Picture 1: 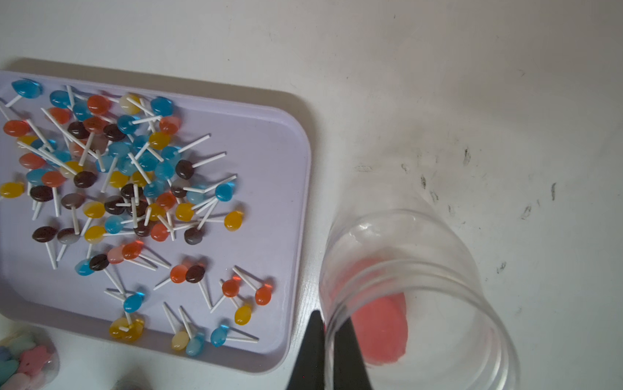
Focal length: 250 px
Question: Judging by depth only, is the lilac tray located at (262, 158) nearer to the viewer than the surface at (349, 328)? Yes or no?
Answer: No

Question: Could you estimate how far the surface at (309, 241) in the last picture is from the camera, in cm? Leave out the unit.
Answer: 22.0

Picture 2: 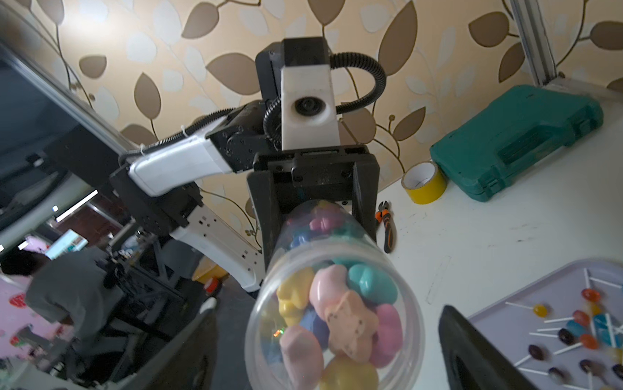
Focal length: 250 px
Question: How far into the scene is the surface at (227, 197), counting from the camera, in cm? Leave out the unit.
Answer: 86.1

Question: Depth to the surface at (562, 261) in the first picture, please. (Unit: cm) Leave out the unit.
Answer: 19.2

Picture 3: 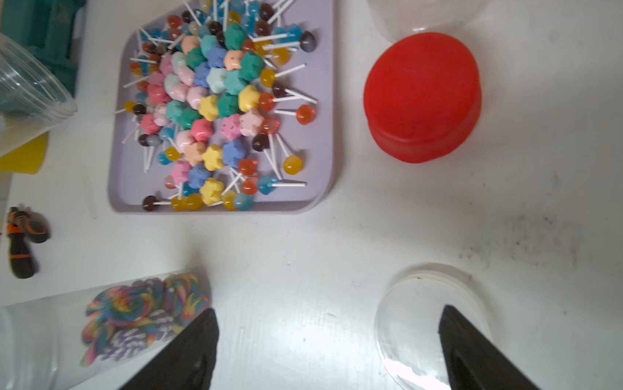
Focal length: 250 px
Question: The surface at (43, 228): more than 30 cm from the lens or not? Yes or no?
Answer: Yes

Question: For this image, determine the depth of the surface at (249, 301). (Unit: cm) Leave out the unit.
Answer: 21.6

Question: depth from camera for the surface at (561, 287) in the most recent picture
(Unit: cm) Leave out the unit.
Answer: 12.5

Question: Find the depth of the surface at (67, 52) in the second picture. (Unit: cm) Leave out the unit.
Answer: 64.9

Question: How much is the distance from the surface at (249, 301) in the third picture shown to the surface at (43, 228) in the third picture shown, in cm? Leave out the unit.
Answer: 40.6

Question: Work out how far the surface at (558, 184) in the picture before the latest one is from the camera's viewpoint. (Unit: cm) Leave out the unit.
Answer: 38.9

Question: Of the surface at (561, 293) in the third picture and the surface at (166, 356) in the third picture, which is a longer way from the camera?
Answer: surface at (561, 293) in the third picture

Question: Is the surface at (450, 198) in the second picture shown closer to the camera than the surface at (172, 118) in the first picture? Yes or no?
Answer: No

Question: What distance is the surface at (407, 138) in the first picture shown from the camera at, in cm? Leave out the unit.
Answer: 19.4

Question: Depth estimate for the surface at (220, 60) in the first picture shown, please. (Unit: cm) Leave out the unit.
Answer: 20.6

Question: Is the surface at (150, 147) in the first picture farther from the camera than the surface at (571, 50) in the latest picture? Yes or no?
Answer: Yes

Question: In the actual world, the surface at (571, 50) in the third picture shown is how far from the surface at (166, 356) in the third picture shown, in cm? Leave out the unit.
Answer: 22.8

